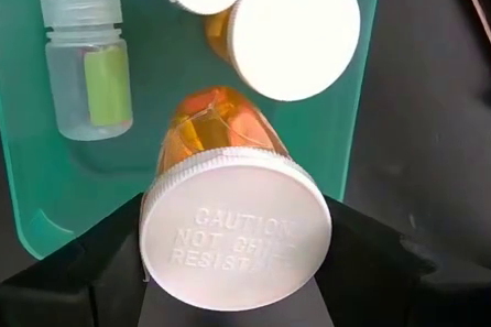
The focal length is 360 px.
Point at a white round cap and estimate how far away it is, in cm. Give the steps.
Pixel: (236, 232)
Edges: (141, 229), (330, 229)
Apparent span = 330 − 141 = 189 px
Physical span ≈ 4.4 cm
Depth = focal length × physical span ÷ apparent span = 360 × 4.4 ÷ 189 = 8.4 cm
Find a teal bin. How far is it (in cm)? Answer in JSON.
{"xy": [74, 178], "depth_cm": 19.3}
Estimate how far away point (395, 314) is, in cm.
6.3
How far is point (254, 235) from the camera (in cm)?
8.5
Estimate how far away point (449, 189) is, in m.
0.255
